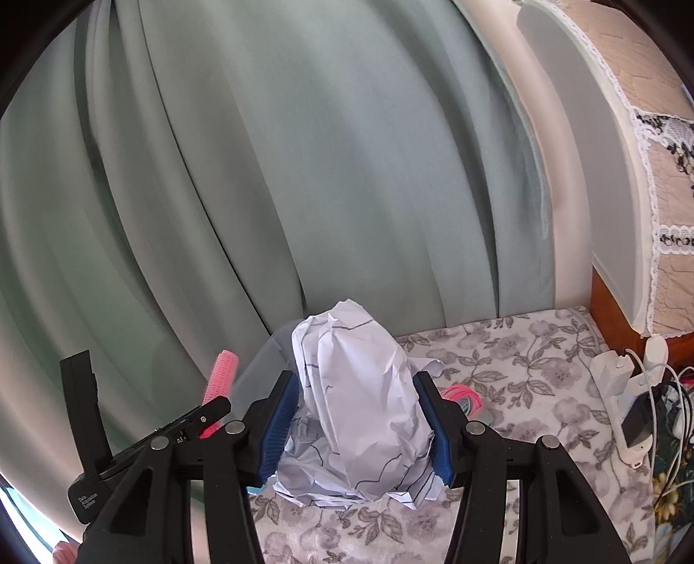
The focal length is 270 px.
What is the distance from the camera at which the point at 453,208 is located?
36.7 cm

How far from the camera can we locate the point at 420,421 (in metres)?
0.090

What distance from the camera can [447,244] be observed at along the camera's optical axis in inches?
16.16

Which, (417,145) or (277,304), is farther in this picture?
(277,304)

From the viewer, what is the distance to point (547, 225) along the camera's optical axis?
29.6 centimetres

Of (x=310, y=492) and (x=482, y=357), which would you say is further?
(x=482, y=357)

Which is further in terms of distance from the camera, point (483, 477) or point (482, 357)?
point (482, 357)

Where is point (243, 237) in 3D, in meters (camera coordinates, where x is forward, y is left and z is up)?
(0.476, 0.209, 0.131)

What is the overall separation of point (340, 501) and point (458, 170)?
401mm

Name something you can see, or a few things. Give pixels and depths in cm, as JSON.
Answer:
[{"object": "pink hair roller clip", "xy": [223, 375], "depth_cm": 24.3}, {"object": "grey floral cloth", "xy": [520, 382], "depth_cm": 35.6}, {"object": "crumpled paper ball", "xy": [359, 403], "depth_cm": 9.0}, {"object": "pink coil", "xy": [462, 395], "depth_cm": 34.4}]

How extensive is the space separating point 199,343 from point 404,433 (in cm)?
43.9

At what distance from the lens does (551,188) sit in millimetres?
337

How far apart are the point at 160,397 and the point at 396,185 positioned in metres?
0.585

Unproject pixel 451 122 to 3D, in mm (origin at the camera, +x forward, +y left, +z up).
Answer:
(303, -146, 268)

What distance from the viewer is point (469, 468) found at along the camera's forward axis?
62 millimetres

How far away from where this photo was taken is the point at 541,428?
27.3 centimetres

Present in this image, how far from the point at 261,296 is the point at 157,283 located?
222mm

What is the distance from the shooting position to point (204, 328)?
1.463ft
